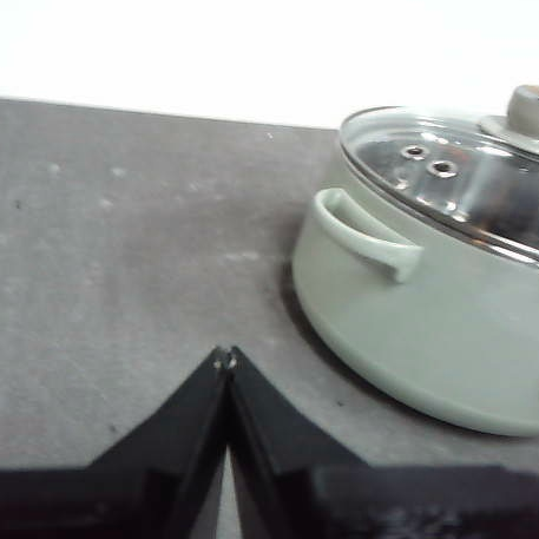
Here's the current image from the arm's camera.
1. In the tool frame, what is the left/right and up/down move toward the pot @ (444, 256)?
11.5cm right and 2.7cm down
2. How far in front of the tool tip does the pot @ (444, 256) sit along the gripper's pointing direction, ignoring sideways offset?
Roughly 15.1cm
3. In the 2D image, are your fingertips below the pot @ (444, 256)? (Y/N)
Y
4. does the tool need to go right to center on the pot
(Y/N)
Y
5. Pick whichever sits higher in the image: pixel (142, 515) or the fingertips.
The fingertips
